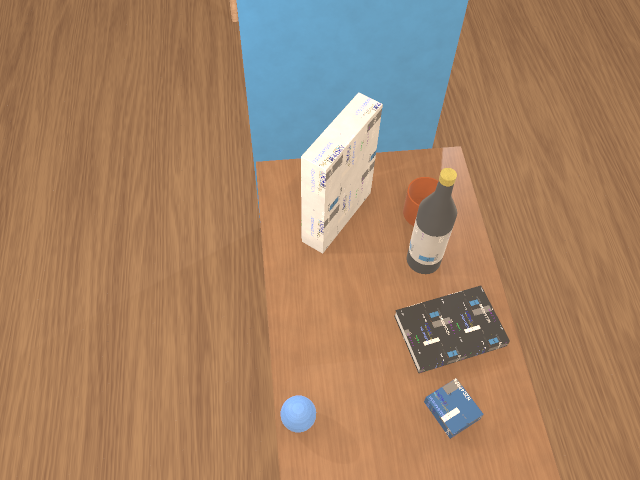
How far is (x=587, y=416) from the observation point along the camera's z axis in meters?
1.887

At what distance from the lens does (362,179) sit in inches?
55.97

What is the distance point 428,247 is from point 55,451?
1.216 m

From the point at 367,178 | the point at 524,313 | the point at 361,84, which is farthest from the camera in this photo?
the point at 524,313

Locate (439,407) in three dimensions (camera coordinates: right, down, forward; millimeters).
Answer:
(225, 316, 1225)

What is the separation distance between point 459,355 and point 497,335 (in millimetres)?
93

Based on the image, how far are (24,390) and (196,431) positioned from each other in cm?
52.7

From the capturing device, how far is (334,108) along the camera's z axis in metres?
1.752

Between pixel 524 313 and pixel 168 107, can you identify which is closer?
pixel 524 313

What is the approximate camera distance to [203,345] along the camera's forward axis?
1987 mm

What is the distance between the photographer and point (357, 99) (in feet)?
4.236

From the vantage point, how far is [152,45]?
2709mm

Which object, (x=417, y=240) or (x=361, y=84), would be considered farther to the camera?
(x=361, y=84)

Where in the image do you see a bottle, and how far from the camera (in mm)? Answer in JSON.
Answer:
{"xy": [433, 226], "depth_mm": 1263}

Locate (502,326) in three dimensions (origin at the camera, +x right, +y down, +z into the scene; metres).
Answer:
(0.372, 0.176, 1.323)

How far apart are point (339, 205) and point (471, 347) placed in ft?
1.297

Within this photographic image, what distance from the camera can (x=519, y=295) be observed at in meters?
2.099

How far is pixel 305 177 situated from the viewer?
1252 mm
